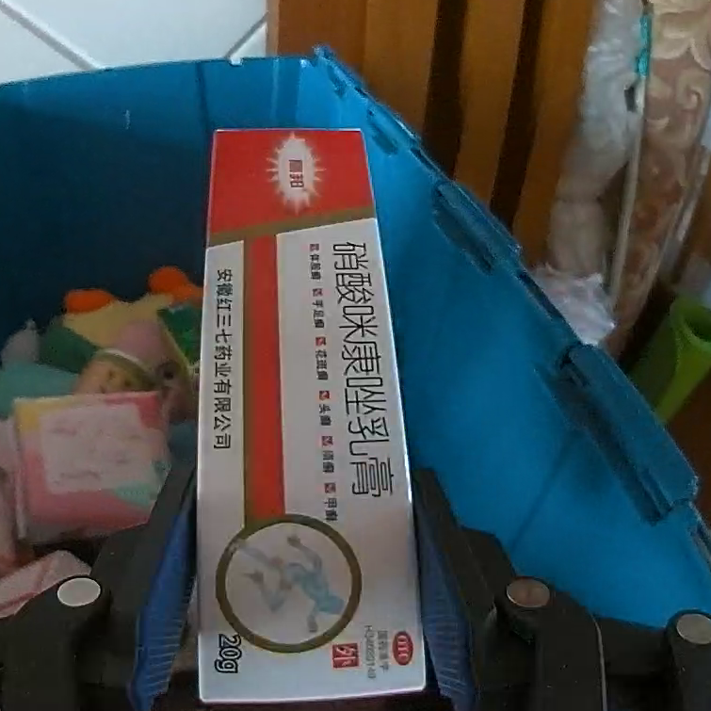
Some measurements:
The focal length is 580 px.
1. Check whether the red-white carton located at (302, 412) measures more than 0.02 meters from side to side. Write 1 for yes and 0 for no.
1
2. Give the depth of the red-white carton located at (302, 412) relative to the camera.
110 millimeters
